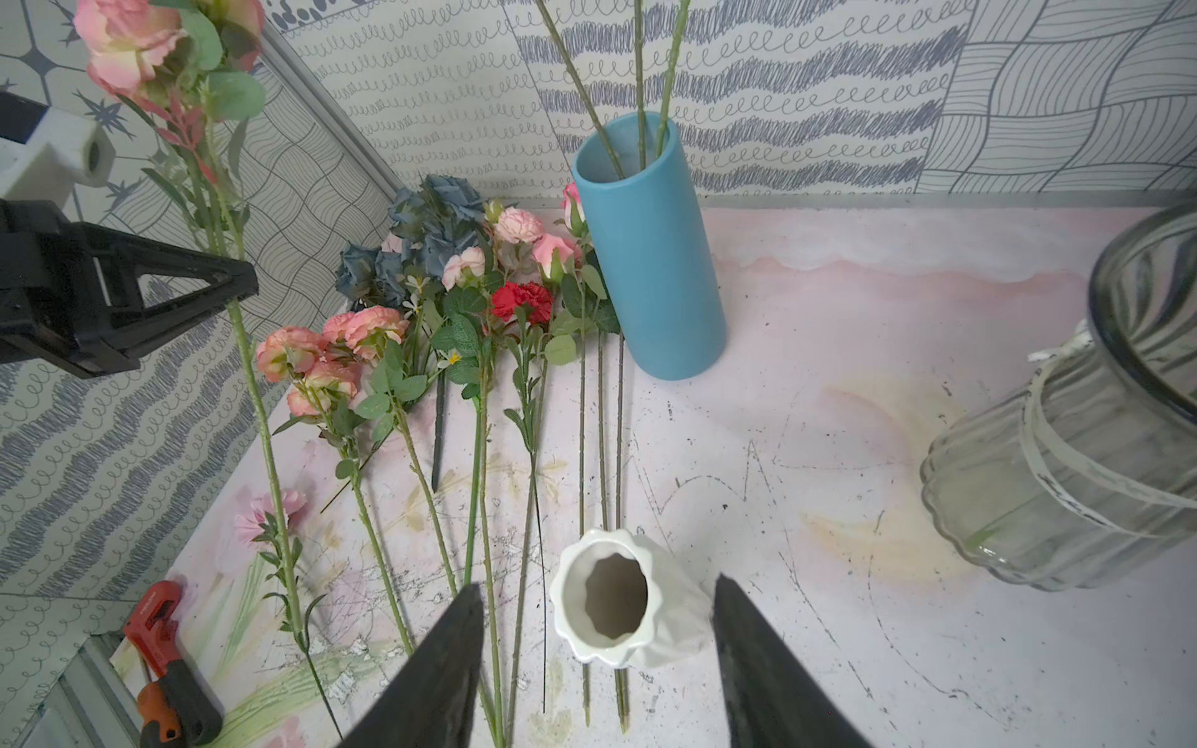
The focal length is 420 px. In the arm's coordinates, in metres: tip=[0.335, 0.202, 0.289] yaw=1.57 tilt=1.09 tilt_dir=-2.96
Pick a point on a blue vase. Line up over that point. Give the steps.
Blue vase: pixel (642, 211)
Going straight down, the gripper lands at: (688, 642)
Gap right in the image ≈ 0.007 m, after correcting for the viewing angle (in raw pixels, the point is left of the landing spot)
Gap up in the image ≈ 0.213 m
Image right, in the arm's axes = (cos(yaw), sin(yaw)) = (cos(1.57), sin(1.57)) = (0.001, 1.000)
Image up, in the arm's axes = (-sin(yaw), cos(yaw)) = (-1.000, 0.001)
Move = gap right × image right + gap up × image up = 0.007 × (0.001, 1.000) + 0.213 × (-1.000, 0.001) = (-0.213, 0.007) m
New position = tip + move = (0.335, 0.202) + (-0.213, 0.007) = (0.122, 0.209) m
Length of the move = √((-0.213)² + 0.007²) = 0.213 m
Lined up already (within 0.02 m)? 0.213 ≥ 0.02, so no
